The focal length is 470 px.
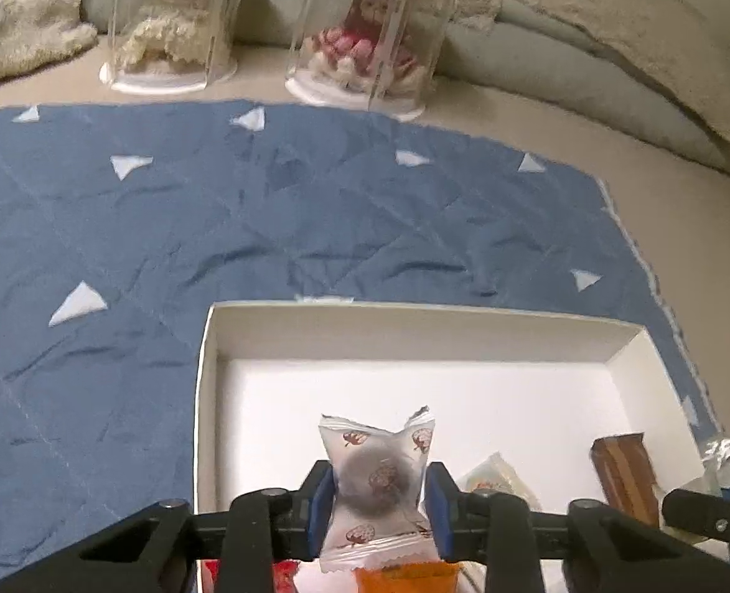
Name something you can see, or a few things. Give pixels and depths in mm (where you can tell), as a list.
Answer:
- clear wrapped round pastry [378,486]
- white box [425,318]: 291 mm
- blue quilt [195,210]: 361 mm

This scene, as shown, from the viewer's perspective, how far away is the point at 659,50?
766 mm

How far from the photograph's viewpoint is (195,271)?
32.3cm

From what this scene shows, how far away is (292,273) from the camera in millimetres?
343

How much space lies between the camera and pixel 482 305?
0.376 metres

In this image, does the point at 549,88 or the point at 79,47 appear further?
the point at 549,88

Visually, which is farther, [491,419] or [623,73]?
[623,73]

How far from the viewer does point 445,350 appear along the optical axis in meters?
0.315

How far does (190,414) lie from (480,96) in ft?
2.365

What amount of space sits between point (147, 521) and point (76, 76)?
0.678 metres

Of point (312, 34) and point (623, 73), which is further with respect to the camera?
point (623, 73)

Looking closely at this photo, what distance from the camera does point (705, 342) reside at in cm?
45.7

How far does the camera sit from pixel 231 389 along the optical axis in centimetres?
27.0

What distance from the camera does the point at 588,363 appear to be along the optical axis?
1.169ft

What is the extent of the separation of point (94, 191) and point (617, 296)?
1.691ft

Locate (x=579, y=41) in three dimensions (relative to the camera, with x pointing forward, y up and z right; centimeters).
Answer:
(76.0, 53.1, 41.7)

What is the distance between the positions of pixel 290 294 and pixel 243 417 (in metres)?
0.103

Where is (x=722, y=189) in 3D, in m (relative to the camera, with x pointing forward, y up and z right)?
(0.922, 0.320, 0.916)
